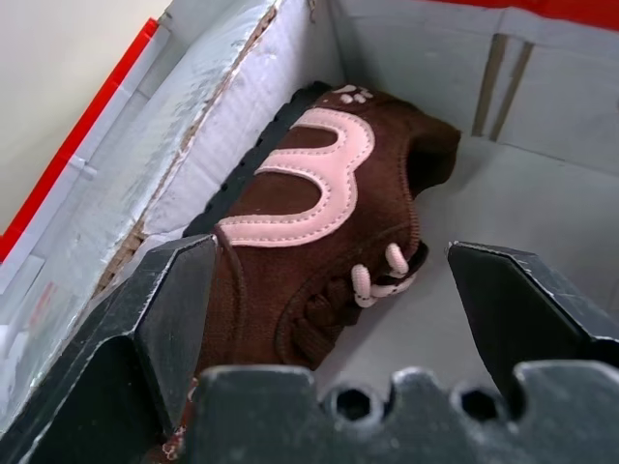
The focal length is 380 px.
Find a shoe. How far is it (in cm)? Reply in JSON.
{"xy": [319, 234], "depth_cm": 13.2}
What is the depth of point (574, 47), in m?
0.117
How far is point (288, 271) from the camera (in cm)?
13.2
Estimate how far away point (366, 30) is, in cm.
16.2
